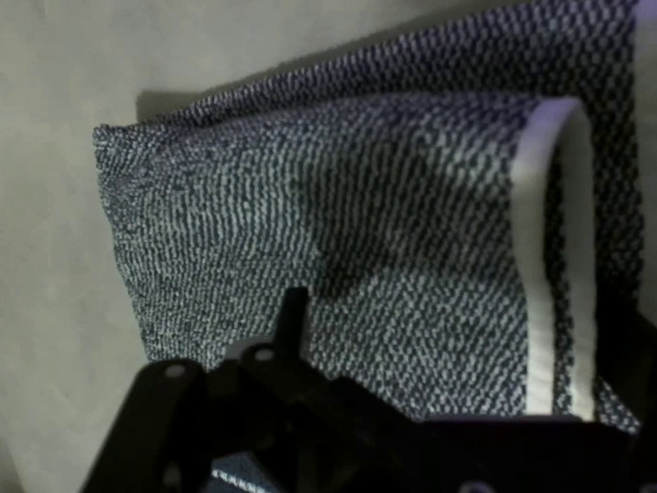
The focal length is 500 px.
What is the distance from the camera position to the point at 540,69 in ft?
0.43

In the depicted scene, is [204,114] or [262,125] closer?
[262,125]

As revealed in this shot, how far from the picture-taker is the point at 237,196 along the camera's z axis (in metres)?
0.16

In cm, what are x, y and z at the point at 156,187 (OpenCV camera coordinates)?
(-6.2, -2.2, 18.7)

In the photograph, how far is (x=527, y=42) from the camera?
5.18 inches

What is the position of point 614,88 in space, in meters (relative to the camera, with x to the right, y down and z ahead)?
(0.072, -0.039, 0.122)

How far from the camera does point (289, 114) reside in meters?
0.15

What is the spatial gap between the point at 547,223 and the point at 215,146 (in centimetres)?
10.5

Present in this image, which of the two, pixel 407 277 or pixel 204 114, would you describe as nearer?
pixel 407 277

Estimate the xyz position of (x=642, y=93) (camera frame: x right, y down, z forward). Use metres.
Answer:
(0.077, -0.037, 0.119)

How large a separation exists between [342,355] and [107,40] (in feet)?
0.63

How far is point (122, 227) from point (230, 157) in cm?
7.5

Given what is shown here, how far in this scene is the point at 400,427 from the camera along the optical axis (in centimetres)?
8.5

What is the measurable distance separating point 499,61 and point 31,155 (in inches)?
10.91

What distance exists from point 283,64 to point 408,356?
0.400 ft

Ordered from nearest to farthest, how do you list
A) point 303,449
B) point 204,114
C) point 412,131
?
point 303,449 < point 412,131 < point 204,114

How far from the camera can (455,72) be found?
14.4cm

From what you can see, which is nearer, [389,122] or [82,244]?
[389,122]

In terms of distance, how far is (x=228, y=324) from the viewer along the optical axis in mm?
196

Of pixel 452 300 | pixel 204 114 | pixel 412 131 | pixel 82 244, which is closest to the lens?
pixel 412 131

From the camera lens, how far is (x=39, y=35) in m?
0.27

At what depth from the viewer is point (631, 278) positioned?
0.434ft

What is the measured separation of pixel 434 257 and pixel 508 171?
0.115 ft
